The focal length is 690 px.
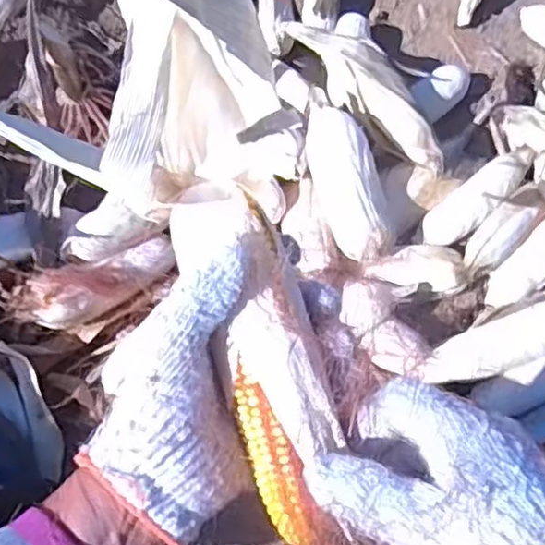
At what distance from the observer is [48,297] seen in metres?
0.765

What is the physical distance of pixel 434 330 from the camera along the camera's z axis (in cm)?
84.2

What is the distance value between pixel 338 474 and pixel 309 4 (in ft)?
2.772

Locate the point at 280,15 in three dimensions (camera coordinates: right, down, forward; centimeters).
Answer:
(1.1, -36.5, 96.8)

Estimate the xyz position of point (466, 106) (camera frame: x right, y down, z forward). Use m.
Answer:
(0.275, -0.236, 0.973)

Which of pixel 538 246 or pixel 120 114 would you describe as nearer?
pixel 120 114

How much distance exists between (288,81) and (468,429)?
0.729 metres

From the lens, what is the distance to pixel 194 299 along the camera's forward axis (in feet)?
0.988

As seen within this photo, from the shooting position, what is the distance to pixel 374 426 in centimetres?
32.1

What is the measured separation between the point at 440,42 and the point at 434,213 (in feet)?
1.104

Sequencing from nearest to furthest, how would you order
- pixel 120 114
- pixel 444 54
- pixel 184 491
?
pixel 120 114 < pixel 184 491 < pixel 444 54

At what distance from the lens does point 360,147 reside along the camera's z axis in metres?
0.801

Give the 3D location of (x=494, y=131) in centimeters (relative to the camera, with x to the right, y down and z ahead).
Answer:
(31.2, -19.8, 96.1)

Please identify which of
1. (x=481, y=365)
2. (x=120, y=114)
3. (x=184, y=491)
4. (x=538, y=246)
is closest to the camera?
(x=120, y=114)

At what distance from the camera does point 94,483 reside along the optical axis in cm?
30.0

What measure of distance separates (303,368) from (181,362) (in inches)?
2.20

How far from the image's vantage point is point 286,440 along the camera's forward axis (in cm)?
30.8

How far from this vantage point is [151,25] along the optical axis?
0.238m

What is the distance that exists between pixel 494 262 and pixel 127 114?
66.2 cm

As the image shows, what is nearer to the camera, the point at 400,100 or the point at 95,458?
the point at 95,458

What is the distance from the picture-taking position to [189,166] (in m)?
0.337

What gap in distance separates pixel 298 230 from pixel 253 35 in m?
0.596

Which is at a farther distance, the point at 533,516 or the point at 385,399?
the point at 385,399
